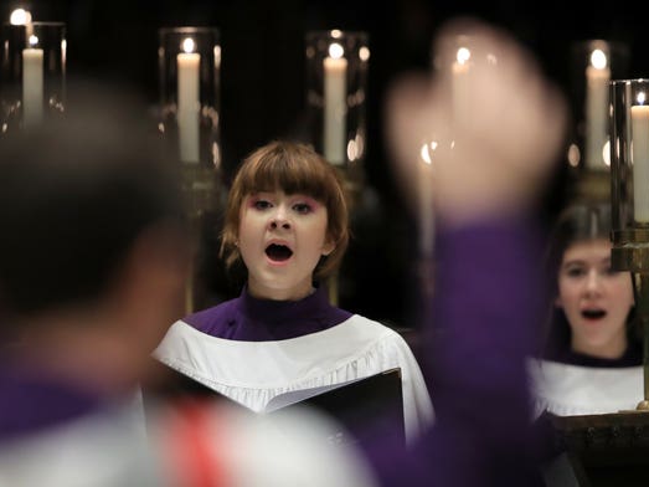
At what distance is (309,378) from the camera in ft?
23.7

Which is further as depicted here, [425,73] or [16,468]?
[425,73]

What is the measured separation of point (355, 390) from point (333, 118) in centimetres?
314

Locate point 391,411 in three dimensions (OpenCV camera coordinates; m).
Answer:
(0.11, 0.28, 5.79)

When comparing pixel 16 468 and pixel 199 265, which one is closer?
pixel 16 468

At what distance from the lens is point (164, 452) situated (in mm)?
3261

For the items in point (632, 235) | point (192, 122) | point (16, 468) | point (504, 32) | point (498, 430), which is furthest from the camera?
point (504, 32)

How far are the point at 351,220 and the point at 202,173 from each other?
1525mm

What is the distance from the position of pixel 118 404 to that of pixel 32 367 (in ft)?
0.31

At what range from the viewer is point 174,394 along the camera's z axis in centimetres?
349

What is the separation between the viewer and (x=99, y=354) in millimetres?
3377

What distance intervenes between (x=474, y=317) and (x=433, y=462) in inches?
7.5

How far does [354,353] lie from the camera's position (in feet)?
24.0

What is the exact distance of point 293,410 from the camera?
4703mm

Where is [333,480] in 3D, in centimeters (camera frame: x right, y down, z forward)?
(1, 23, 335)

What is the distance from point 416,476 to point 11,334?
75cm

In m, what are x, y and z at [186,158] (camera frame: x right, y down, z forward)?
(-0.32, -0.20, 7.96)

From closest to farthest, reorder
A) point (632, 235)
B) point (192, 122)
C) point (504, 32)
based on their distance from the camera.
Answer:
point (632, 235)
point (192, 122)
point (504, 32)

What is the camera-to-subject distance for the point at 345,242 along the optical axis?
24.8 ft

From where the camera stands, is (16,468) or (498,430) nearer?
(16,468)

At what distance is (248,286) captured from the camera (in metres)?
7.42

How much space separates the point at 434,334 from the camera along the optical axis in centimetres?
489

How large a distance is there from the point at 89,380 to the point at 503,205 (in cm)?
104
